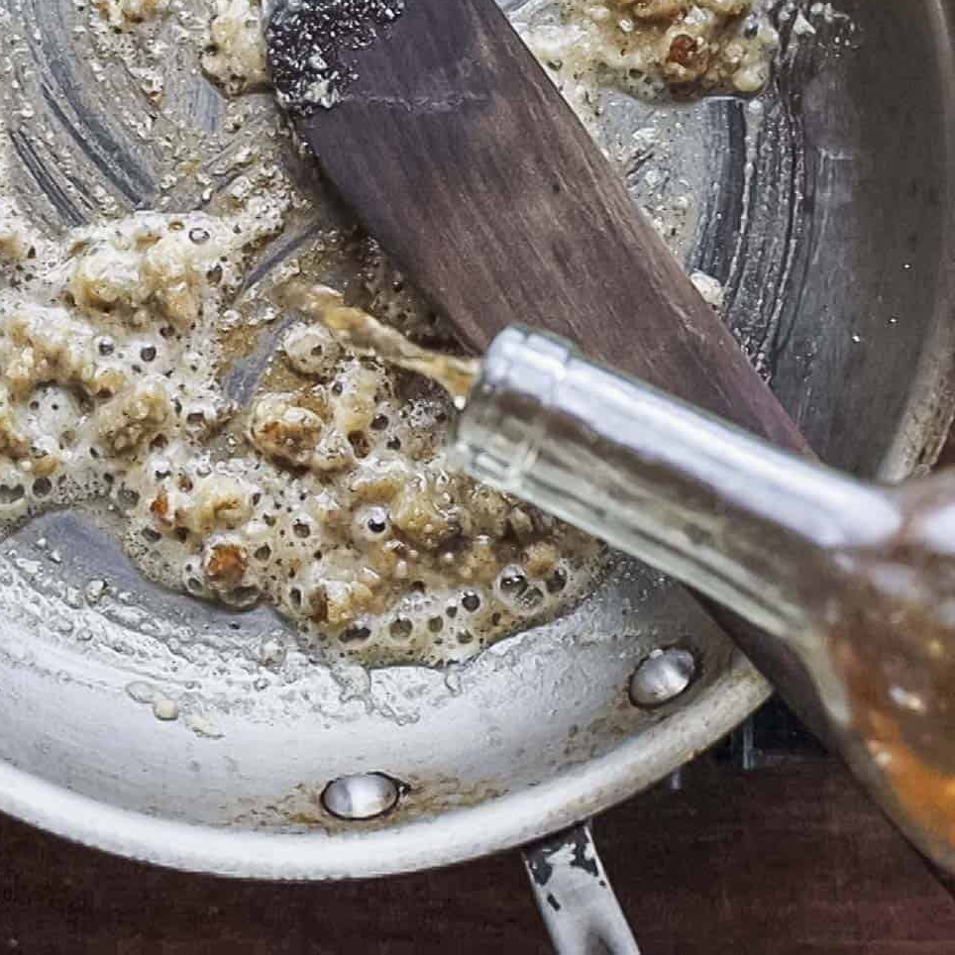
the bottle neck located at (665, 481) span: 0.07 metres
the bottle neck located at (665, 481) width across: 0.03 metres
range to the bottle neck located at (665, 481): 0.41 metres
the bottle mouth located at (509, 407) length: 0.03 metres
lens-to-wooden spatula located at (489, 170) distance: 0.58 metres
